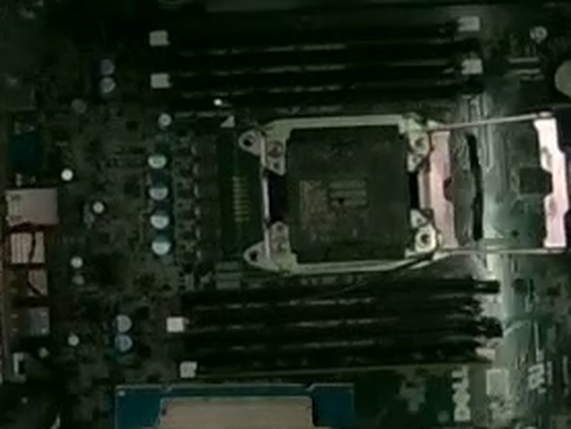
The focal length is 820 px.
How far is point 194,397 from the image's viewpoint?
0.162 metres

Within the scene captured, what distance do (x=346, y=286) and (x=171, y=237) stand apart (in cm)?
8.8

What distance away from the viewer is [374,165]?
1.325 feet

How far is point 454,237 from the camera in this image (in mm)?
409

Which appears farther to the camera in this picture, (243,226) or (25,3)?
(243,226)

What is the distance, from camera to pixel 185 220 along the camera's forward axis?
0.395m

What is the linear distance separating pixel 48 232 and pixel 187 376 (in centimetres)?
9.3

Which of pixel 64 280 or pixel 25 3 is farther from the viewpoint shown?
pixel 64 280

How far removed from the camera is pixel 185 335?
392 mm

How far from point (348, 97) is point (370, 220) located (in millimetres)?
61

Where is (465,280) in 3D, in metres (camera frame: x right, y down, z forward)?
(0.086, 0.031, 0.410)

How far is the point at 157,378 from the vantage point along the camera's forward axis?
0.394m

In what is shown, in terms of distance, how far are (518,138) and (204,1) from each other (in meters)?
0.159

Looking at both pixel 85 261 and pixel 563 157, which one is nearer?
pixel 563 157

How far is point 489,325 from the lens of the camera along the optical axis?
16.06 inches

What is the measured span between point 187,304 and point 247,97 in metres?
0.105

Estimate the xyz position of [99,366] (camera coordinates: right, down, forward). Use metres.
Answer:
(-0.090, 0.074, 0.392)

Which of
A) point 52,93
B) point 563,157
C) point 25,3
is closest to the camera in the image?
point 25,3

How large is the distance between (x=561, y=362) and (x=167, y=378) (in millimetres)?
192

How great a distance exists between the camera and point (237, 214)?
398 mm

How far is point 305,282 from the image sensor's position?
0.402m

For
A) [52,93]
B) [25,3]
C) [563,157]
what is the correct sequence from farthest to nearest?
[52,93] → [563,157] → [25,3]

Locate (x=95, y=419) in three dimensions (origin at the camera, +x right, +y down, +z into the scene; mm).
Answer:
(-92, 99, 391)
